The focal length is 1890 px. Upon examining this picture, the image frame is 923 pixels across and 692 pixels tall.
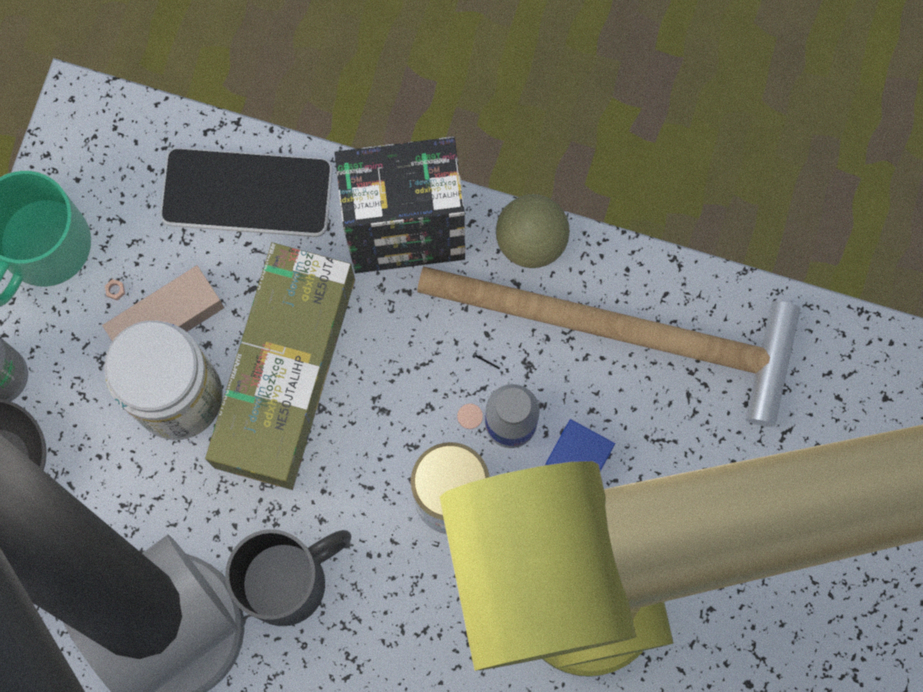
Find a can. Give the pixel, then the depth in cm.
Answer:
[442,477], 156.8 cm

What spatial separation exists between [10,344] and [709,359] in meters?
0.63

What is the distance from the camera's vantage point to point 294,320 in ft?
5.42

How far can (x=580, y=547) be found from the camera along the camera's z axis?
104.6cm

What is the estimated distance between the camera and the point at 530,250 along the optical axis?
1673 millimetres

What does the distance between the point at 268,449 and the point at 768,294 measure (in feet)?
1.56

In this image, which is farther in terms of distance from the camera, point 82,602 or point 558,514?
point 82,602

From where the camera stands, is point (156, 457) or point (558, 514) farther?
point (156, 457)

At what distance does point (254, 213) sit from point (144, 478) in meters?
0.26

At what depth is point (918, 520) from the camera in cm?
116.9

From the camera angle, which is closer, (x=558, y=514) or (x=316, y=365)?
(x=558, y=514)

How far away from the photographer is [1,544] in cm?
115.2

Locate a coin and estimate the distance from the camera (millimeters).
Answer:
[470, 416], 1699 millimeters

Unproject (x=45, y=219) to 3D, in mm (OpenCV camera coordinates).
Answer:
(-381, -116, 1735)

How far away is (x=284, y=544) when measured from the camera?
1.67m

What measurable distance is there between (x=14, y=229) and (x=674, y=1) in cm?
113.1

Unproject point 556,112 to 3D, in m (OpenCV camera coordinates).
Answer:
(0.127, -0.311, 2.520)

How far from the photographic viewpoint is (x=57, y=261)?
1.67 meters

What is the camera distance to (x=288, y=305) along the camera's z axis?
5.432 feet
